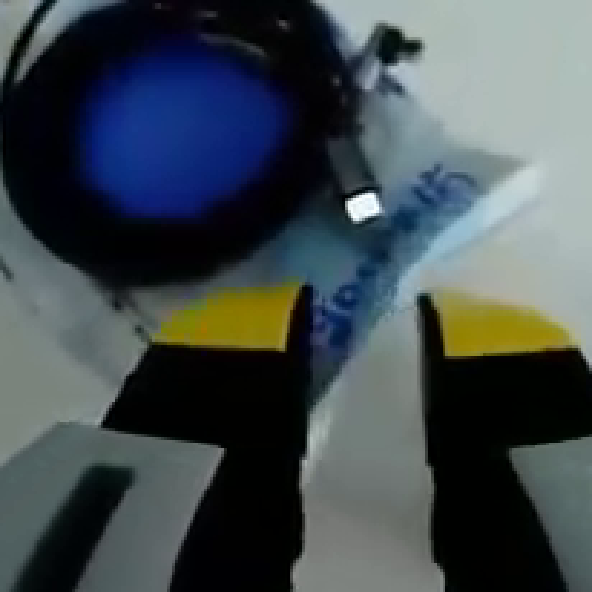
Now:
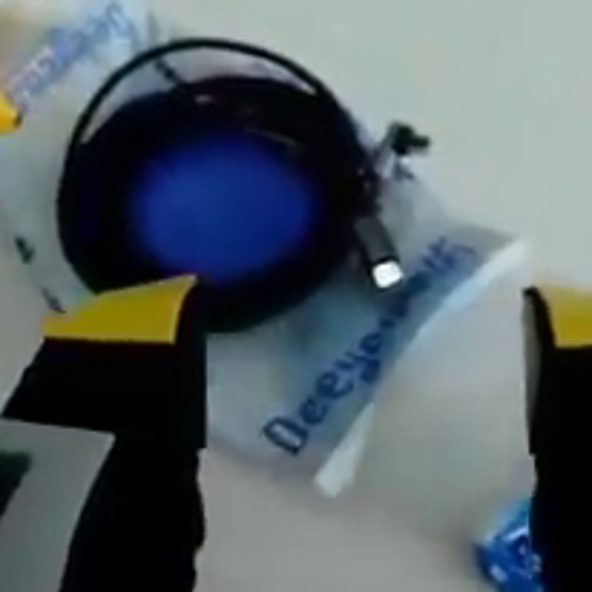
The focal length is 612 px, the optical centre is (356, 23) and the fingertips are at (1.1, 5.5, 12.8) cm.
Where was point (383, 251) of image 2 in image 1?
[361, 181]
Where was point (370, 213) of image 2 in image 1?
[347, 134]
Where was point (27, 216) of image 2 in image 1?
out of view
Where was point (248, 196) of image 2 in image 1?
[211, 116]
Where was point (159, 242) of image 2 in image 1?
[112, 176]
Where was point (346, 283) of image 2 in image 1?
[318, 216]
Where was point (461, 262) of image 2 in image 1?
[457, 194]
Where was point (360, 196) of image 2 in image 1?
[335, 113]
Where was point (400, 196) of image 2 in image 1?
[386, 113]
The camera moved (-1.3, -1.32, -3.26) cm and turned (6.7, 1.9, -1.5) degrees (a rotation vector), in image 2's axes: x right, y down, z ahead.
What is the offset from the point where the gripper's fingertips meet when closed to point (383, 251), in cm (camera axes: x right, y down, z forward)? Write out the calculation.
Match in image 1: (361, 181)
Lens distortion: small
With the camera's turn undone = (361, 181) rotated by (-6.7, -1.9, 1.5) degrees = (335, 260)
Disparity in x = 335 − 383 = -48 px
Pixels from centre = 335 − 356 = -21 px
Depth = (focal length × move right − pixels from centre × move ahead) / disparity = (612 × (-1.3) − (-21) × (-3.26)) / (-48) = (-795.6 − 68.46) / (-48) = -864.06 / (-48) = 18.0 cm
Right of the camera ≈ 0.8 cm
Down from the camera ≈ 7.1 cm
From the fingertips = (right, down, depth) − fingertips = (0.8, 7.1, 18.0) − (1.1, 5.5, 12.8) = (-0.3, 1.6, 5.2) cm
Between the fingers? no
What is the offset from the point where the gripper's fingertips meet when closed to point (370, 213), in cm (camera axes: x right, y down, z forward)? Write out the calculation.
Match in image 1: (347, 134)
Lens distortion: small
With the camera's turn undone = (347, 134) rotated by (-6.7, -1.9, 1.5) degrees = (322, 209)
Disparity in x = 322 − 370 = -48 px
Pixels from centre = 322 − 356 = -34 px
Depth = (focal length × move right − pixels from centre × move ahead) / disparity = (612 × (-1.3) − (-34) × (-3.26)) / (-48) = (-795.6 − 110.84) / (-48) = -906.44 / (-48) = 18.9 cm
Right of the camera ≈ 0.5 cm
Down from the camera ≈ 6.1 cm
From the fingertips = (right, down, depth) − fingertips = (0.5, 6.1, 18.9) − (1.1, 5.5, 12.8) = (-0.6, 0.6, 6.1) cm
Between the fingers? no
